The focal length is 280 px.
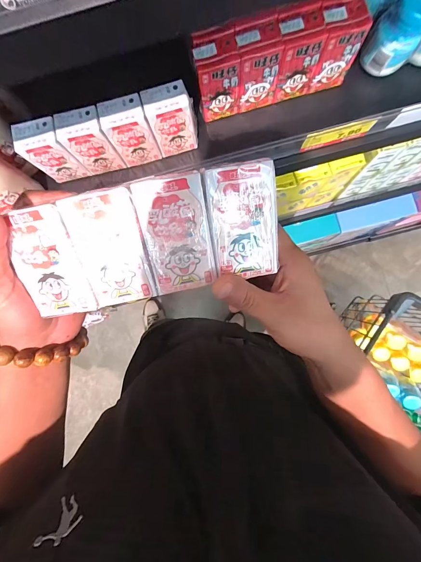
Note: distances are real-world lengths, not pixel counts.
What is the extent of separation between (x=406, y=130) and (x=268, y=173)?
0.325 meters

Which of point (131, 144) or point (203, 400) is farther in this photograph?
point (131, 144)

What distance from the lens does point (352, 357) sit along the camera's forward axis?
9.78 inches

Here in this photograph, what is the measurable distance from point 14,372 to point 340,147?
0.458 meters

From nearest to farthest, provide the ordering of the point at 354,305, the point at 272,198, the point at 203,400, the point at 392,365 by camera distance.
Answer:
the point at 272,198 < the point at 203,400 < the point at 392,365 < the point at 354,305

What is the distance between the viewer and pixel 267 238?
218 millimetres

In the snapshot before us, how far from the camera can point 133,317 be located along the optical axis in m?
1.402

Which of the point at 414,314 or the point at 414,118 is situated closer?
the point at 414,118

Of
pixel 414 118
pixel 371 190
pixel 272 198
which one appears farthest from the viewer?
pixel 371 190

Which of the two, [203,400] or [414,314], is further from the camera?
[414,314]

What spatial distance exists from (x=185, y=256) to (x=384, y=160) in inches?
19.67

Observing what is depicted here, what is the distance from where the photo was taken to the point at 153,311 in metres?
1.360

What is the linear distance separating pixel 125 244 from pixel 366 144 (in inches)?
14.80

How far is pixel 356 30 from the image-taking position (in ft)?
1.010

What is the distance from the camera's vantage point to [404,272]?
4.383 ft

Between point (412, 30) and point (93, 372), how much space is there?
152.1 cm

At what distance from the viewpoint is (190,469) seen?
0.203 metres

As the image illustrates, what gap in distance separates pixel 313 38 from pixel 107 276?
333 mm

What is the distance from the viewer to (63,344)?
0.268m

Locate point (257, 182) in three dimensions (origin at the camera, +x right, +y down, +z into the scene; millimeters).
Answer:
(33, -70, 200)

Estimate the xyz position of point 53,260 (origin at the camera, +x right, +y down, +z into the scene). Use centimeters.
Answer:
(-11.8, -1.6, 21.2)

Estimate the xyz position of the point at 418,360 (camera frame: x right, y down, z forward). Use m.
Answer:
(0.523, 0.199, 0.712)

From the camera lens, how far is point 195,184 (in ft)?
0.644
